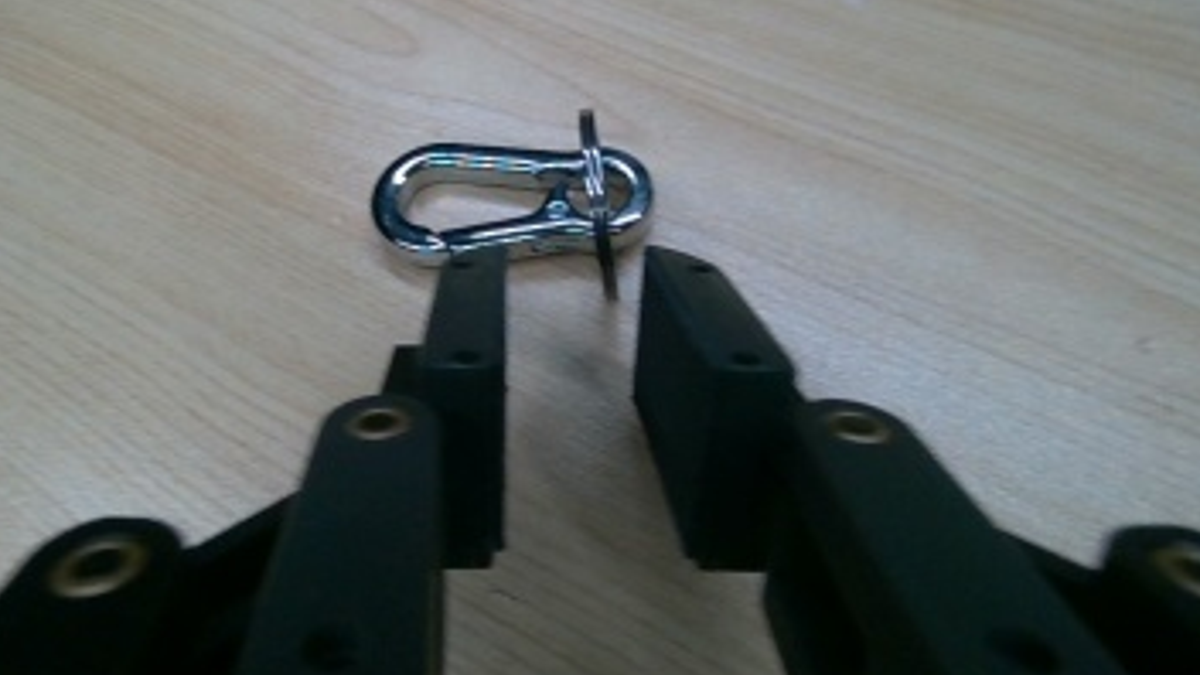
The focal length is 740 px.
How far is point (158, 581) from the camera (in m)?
0.057
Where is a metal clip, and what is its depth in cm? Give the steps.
Location: (601, 172)
Endpoints: (376, 186), (652, 191)
Apparent span = √((652 - 376)² + (191 - 186)²) = 276 px
Actual span ≈ 4.9 cm
Depth = focal length × actual span / apparent span = 740 × 4.9 / 276 = 13.1 cm
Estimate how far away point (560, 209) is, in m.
0.127
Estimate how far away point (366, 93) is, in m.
0.147
